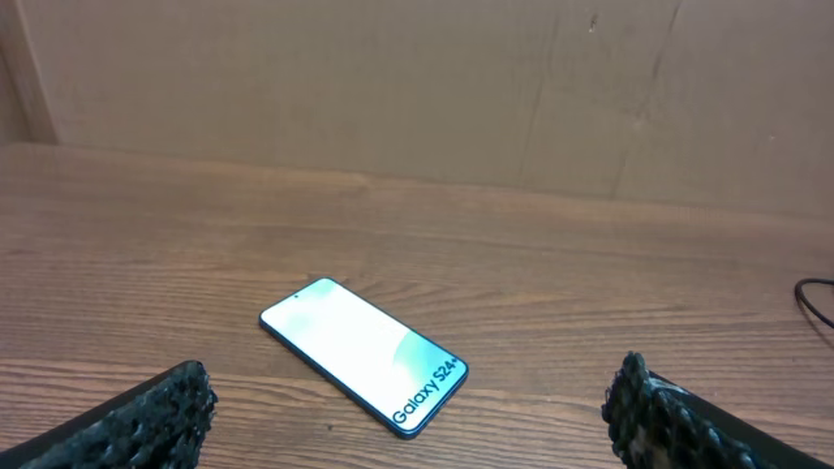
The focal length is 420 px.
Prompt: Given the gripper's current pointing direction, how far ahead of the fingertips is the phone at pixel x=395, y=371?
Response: Around 16.0cm.

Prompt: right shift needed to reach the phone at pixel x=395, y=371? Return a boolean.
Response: False

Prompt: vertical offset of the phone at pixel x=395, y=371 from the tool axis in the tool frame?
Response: 15.1cm down.

